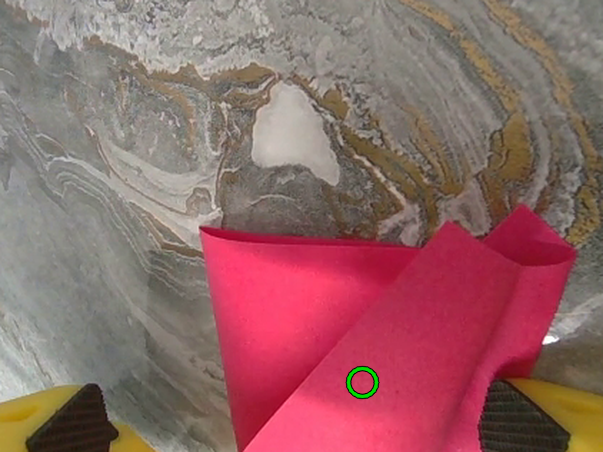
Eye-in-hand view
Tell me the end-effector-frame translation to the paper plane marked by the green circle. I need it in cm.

You'd move 1.1 centimeters to the right, 0.4 centimeters up and 0.2 centimeters forward.

